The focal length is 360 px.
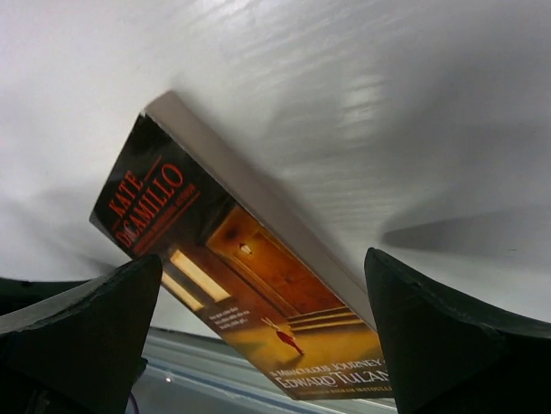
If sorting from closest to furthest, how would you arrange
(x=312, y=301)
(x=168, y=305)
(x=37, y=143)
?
(x=312, y=301), (x=37, y=143), (x=168, y=305)

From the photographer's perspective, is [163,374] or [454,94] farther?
[163,374]

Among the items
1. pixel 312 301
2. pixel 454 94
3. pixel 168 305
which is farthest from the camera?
pixel 168 305

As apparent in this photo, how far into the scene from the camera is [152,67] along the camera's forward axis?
0.496ft

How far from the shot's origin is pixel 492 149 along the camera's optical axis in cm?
11.0

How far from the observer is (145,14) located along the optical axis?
136 millimetres

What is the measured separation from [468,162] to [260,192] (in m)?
0.084

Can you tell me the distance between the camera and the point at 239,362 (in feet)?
1.006

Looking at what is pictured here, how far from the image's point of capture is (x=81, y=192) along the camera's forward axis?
0.824 ft

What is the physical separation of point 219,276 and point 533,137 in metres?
0.156

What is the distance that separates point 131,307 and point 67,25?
5.12 inches

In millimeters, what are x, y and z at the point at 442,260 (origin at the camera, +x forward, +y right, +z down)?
(145, 68, 22)

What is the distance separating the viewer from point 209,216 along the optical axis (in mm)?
171

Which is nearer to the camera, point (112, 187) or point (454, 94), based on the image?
point (454, 94)

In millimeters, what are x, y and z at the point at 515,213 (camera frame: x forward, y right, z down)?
(119, 81, 2)

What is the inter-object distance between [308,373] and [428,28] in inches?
8.18

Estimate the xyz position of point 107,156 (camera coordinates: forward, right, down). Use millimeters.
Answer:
(209, -99, -29)

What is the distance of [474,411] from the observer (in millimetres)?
70

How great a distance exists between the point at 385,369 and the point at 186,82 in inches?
6.73

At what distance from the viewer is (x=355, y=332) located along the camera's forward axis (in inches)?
6.99

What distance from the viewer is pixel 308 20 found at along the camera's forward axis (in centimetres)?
11.1

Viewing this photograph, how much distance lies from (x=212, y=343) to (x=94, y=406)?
0.225 meters
